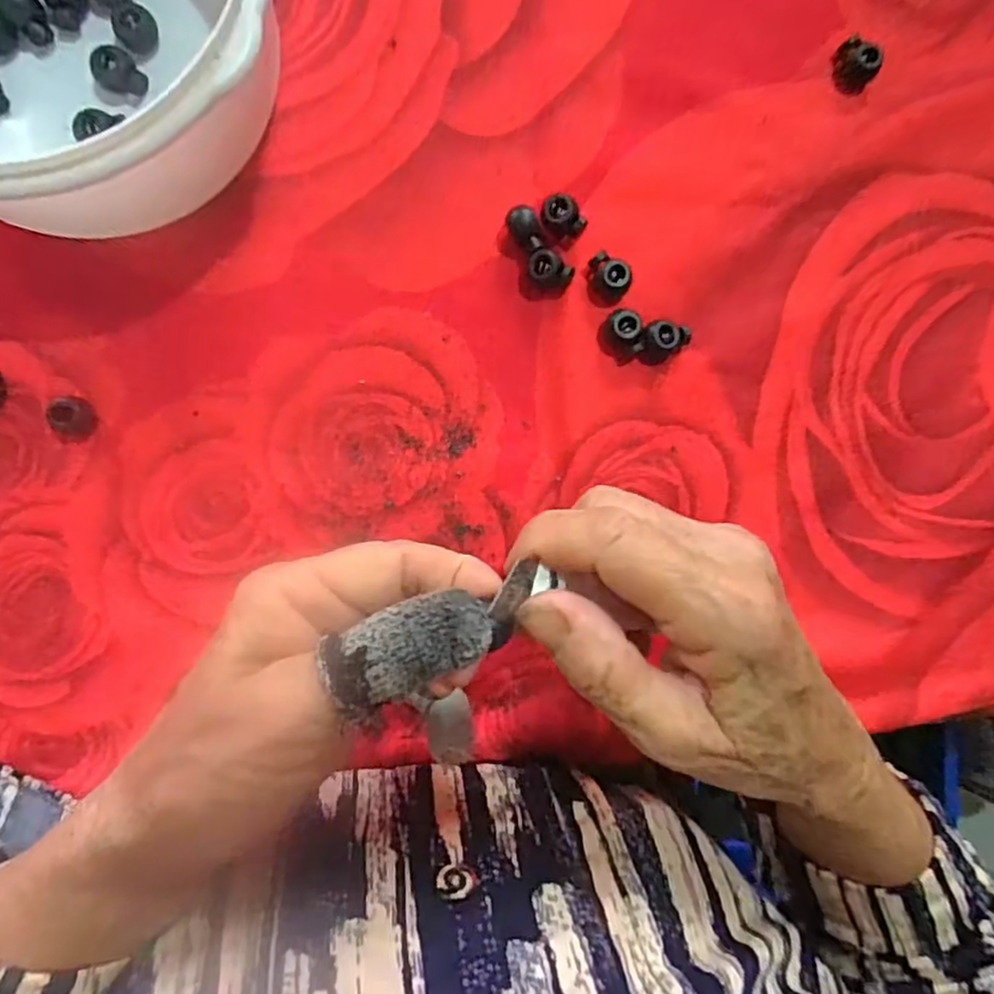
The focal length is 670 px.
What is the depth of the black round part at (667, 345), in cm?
27.9
